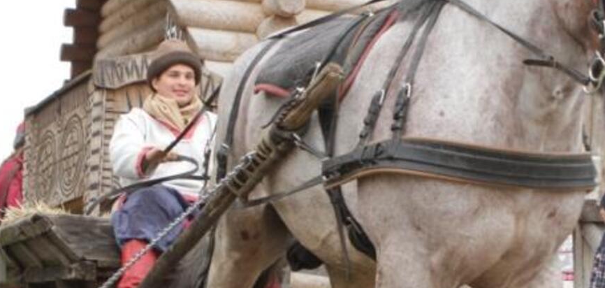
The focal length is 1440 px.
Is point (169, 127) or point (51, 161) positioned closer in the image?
point (169, 127)

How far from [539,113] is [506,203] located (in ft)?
0.87

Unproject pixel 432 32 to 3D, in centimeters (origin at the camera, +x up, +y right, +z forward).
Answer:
(31, 37, 407)

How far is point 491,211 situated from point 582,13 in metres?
0.57

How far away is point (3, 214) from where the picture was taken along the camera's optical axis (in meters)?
9.10

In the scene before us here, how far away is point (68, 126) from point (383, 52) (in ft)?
23.0

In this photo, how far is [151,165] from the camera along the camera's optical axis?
19.5 feet

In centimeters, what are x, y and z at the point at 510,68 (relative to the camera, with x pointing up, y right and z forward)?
(20, 56, 386)

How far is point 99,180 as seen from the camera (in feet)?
33.6

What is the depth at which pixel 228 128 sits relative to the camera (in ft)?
17.7

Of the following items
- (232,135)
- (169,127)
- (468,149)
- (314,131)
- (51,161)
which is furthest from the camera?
(51,161)

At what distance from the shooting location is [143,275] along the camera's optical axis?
18.8 feet

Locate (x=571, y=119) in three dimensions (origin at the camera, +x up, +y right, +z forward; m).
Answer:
(0.07, 0.74, 3.93)

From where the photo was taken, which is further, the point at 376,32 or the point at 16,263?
the point at 16,263

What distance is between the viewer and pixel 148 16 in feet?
54.0

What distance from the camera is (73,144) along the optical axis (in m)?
10.8

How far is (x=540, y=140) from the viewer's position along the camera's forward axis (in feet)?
12.6

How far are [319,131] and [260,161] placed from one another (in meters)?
0.26

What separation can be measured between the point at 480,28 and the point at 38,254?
3.14 metres

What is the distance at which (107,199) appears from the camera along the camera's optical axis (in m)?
6.40

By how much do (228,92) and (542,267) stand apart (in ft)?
6.29

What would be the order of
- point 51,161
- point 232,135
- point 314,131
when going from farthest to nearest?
point 51,161 > point 232,135 > point 314,131
